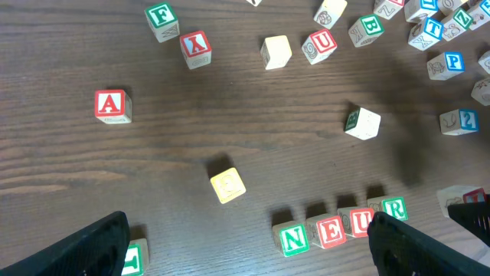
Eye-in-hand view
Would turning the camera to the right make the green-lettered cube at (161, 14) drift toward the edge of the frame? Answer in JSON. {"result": "yes"}
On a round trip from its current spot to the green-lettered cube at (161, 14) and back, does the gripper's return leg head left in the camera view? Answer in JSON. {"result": "no"}
